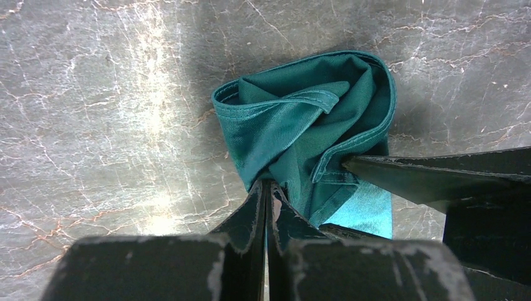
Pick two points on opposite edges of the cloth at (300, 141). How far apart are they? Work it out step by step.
Real size ≈ 8.9 cm
Opposite edges: (225, 140), (387, 144)
Size in the image = √((387 - 225)² + (144 - 140)²) = 162 px
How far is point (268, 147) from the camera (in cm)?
13.4
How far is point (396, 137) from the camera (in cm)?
17.9
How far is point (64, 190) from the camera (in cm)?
14.9
